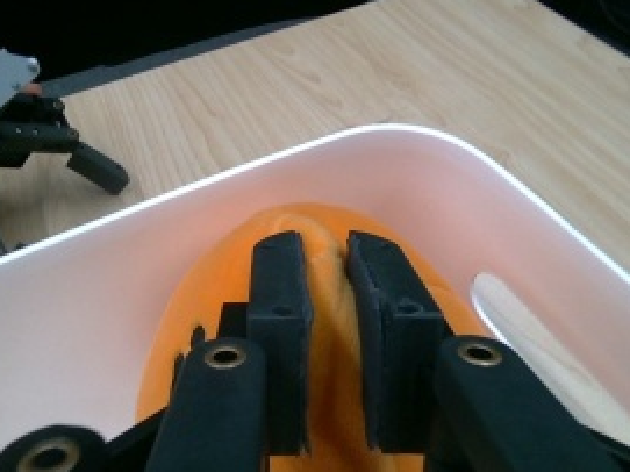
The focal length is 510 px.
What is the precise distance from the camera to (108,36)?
1102mm

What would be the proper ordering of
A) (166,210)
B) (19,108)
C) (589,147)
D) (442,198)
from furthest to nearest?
(589,147), (19,108), (442,198), (166,210)

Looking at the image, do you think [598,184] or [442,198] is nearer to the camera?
[442,198]

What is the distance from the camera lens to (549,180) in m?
0.359

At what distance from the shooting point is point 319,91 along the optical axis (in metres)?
0.416

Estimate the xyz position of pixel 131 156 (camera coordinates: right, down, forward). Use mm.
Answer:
(-138, -60, 372)

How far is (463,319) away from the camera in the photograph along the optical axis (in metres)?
0.107

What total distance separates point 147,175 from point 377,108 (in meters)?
0.185

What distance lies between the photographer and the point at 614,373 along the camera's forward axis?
0.144m

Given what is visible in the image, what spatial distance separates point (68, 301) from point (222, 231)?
0.183 feet

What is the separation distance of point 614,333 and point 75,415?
196 mm

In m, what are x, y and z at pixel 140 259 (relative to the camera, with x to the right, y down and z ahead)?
(-0.058, 0.008, 0.165)

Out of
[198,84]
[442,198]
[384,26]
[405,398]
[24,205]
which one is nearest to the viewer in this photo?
[405,398]

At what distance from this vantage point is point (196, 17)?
1.180 meters

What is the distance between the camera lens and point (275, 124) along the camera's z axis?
0.391m

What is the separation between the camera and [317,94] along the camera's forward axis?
0.414 metres

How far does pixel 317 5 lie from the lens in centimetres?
133.6

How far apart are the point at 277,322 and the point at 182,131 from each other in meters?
0.342

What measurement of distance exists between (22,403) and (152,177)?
206 mm

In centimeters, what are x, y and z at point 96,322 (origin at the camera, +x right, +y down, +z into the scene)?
(-7.8, 3.1, 17.4)

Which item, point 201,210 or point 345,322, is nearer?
point 345,322

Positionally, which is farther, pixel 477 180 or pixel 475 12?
pixel 475 12

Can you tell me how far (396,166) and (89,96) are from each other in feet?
1.096
